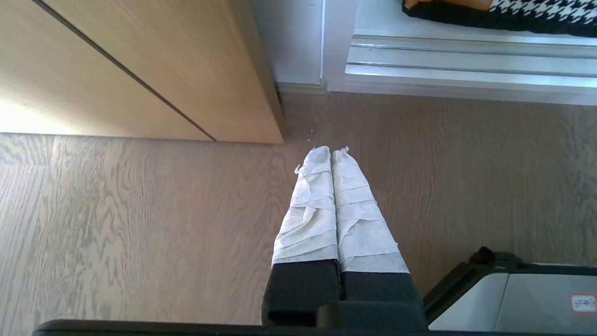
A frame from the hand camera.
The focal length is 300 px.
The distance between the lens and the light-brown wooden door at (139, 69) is 0.367 meters.
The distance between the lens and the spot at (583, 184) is 0.676 meters.
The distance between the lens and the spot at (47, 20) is 0.282 meters.
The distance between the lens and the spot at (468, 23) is 0.612 meters.
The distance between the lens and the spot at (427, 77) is 0.653 meters.
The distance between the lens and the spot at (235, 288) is 0.665 meters.
